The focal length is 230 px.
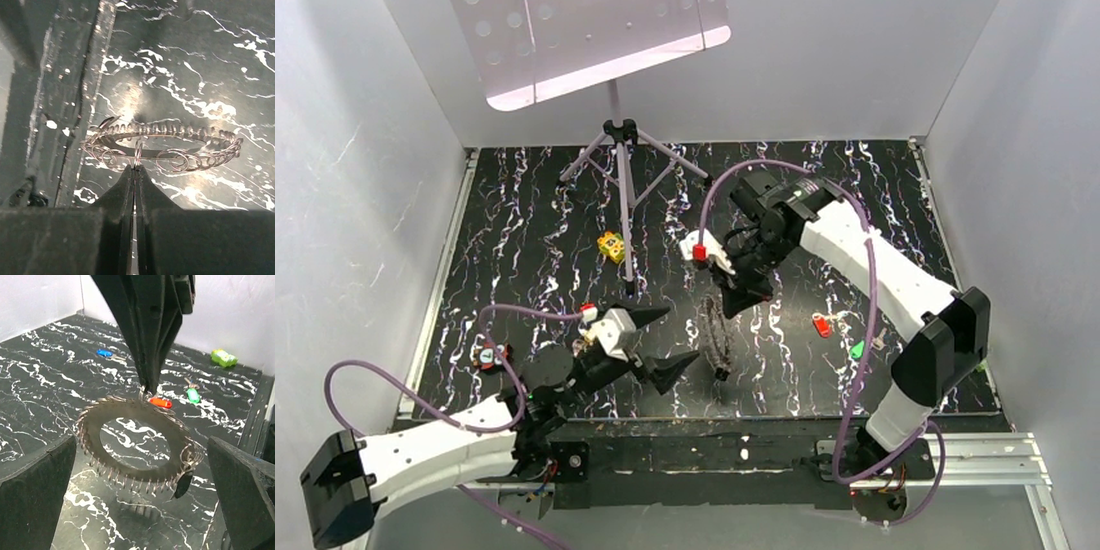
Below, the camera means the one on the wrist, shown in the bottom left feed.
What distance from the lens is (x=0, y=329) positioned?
66.6cm

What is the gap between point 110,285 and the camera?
15.0 cm

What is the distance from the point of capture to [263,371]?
2.181 ft

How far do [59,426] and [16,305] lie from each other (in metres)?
0.47

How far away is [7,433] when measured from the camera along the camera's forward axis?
0.42 metres

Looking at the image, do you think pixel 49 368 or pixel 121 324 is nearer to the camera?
pixel 121 324

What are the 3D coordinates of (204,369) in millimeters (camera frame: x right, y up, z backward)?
(189, 121, -625)

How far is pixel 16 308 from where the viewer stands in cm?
68.3

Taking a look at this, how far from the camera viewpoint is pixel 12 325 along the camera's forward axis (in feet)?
2.27

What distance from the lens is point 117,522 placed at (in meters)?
0.31

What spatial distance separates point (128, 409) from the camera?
22.8cm

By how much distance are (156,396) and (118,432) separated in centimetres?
13.8

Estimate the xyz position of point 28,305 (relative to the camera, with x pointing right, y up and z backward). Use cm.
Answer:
(-34.3, 33.6, -71.1)

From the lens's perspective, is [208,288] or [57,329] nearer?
[208,288]

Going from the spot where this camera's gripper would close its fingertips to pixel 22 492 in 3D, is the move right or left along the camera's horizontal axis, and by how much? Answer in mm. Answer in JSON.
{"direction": "left", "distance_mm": 48}

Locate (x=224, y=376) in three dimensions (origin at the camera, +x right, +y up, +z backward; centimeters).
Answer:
(23.9, 9.9, -60.5)

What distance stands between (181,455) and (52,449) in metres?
0.15

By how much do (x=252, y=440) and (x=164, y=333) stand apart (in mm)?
352

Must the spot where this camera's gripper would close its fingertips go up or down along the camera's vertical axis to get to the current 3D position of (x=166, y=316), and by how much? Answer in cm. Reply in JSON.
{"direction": "up", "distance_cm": 10.3}

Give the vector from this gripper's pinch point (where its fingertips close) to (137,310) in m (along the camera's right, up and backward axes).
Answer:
(-0.003, 0.094, -0.015)

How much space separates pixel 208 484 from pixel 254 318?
19.23 inches

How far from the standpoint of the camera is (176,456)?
23.8cm

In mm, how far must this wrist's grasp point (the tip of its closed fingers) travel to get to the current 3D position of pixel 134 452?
257

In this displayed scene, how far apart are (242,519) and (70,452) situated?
0.10m

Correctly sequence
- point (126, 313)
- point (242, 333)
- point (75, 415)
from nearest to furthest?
point (126, 313) < point (75, 415) < point (242, 333)

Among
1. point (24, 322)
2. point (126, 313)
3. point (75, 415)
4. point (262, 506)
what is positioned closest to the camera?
point (262, 506)

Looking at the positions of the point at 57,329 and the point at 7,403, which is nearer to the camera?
the point at 7,403
